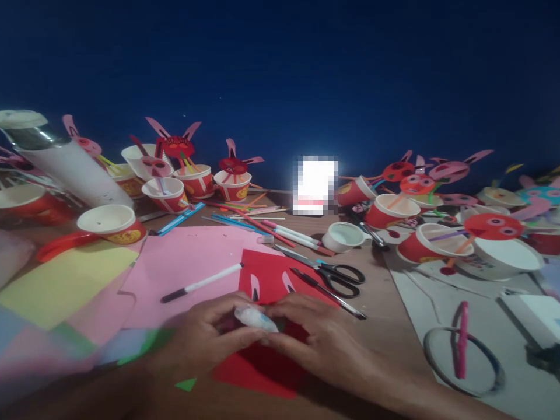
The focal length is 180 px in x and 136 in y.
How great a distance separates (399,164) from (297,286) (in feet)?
1.154

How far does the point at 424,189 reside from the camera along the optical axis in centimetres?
36.9

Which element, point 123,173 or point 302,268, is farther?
point 123,173

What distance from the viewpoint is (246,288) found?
29.1 cm

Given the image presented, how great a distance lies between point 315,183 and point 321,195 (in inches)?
1.64

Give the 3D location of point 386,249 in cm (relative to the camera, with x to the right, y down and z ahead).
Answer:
(20.9, 10.2, 37.8)

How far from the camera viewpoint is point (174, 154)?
1.152 feet

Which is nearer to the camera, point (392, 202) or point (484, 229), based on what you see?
point (484, 229)

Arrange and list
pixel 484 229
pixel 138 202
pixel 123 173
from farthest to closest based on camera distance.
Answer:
pixel 138 202
pixel 123 173
pixel 484 229

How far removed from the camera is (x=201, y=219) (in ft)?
1.272

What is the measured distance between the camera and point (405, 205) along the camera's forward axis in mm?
388

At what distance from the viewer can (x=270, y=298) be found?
0.283 m

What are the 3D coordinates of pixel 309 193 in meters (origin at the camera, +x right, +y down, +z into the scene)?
(0.070, -0.053, 0.452)

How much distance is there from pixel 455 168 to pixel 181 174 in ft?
1.721

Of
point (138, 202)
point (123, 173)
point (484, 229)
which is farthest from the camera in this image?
point (138, 202)

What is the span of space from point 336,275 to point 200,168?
1.282 feet

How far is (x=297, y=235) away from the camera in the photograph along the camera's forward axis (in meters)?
0.373

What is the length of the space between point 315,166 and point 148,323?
49.2cm

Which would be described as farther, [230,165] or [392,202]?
[392,202]

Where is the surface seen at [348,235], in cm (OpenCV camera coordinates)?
(12.6, 6.2, 35.1)

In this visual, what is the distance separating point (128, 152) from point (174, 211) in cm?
16.9

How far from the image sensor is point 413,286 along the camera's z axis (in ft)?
1.087

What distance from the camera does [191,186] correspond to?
1.292 ft
